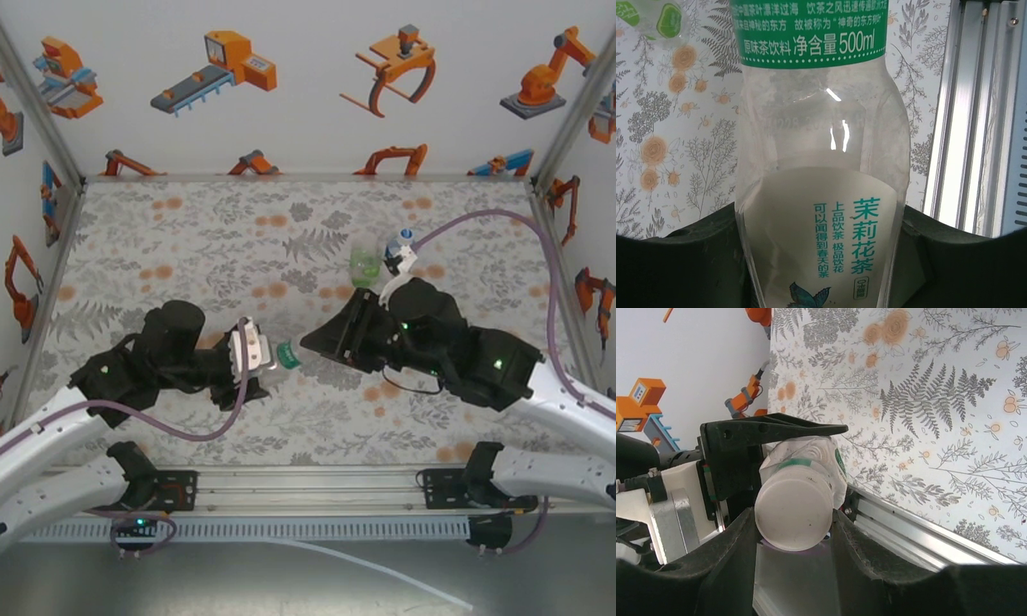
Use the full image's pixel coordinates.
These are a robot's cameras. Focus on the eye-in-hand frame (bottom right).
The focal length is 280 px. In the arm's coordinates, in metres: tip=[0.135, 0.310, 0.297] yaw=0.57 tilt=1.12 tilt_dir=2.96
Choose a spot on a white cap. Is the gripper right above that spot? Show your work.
White cap: pixel (792, 513)
Where the gripper would land: (1019, 469)
Offset right in the image ≈ 0.011 m (measured parallel to the ground, though from here the point appears left of the landing spot)
Offset up in the image ≈ 0.006 m (measured parallel to the ground, though from here the point appears below the landing spot)
Image right, in the arm's axes = (cos(yaw), sin(yaw)) = (cos(0.57), sin(0.57)) = (0.842, 0.540)
Image up, in the arm's axes = (-sin(yaw), cos(yaw)) = (-0.540, 0.842)
Move = offset right * image right + offset up * image up = 0.011 * (0.842, 0.540) + 0.006 * (-0.540, 0.842) = (0.006, 0.011) m
Goal = tip + move = (0.135, 0.310) + (0.006, 0.011) = (0.141, 0.321) m
Length of the move = sqrt(0.006^2 + 0.011^2) = 0.013 m
Lined up (within 0.02 m)? 0.013 < 0.02, so yes
